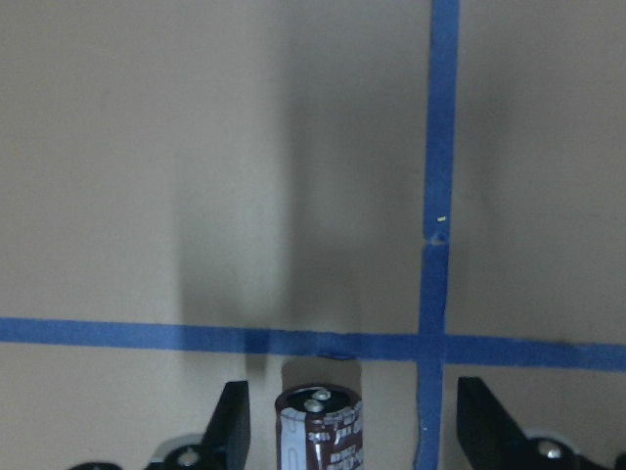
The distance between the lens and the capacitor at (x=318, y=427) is 14.5 centimeters.
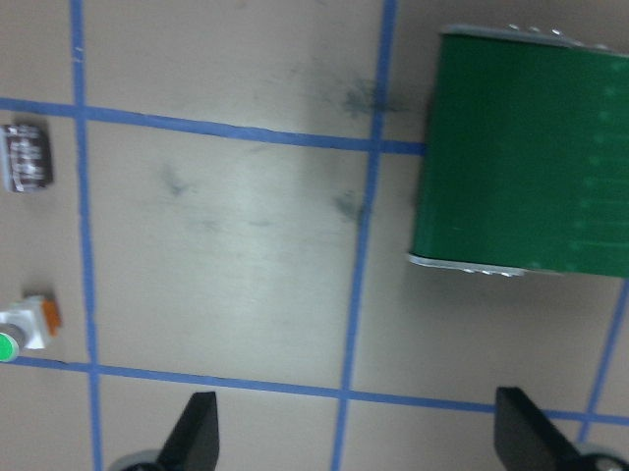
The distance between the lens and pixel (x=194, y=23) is 35.5 centimeters.
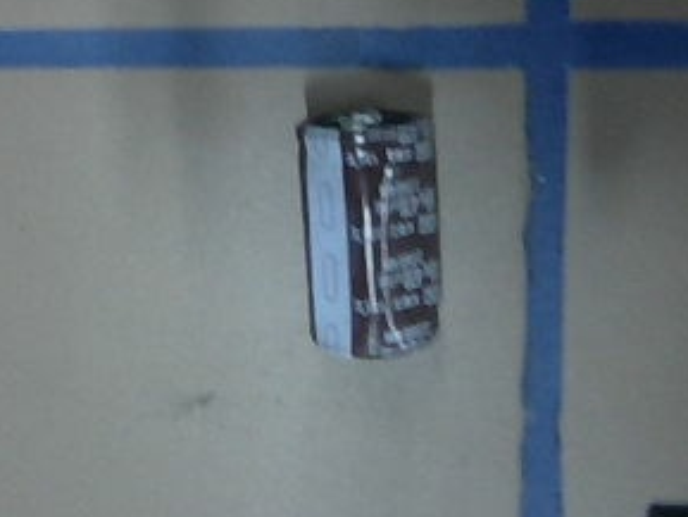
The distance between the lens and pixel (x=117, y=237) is 28.2 centimeters.
